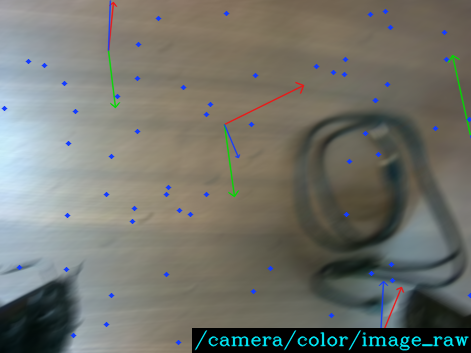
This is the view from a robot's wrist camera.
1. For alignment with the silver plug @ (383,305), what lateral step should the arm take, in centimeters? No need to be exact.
17 centimetres to the right.
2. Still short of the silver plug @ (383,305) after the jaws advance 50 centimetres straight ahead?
Nope.
